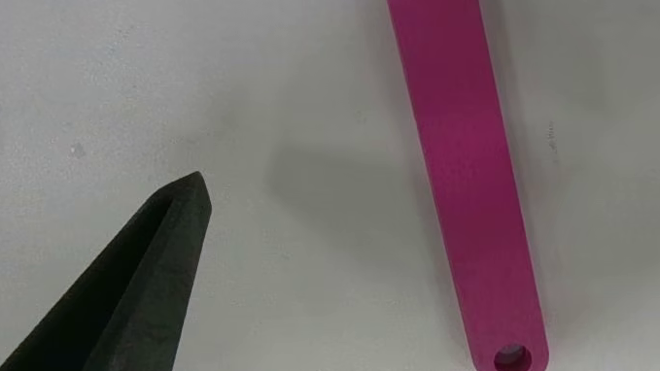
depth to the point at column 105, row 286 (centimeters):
9
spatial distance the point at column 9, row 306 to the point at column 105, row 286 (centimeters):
8
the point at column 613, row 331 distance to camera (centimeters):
15
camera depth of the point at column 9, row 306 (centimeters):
16
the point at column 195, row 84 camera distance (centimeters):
14
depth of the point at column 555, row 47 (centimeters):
13
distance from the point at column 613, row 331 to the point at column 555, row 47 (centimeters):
7
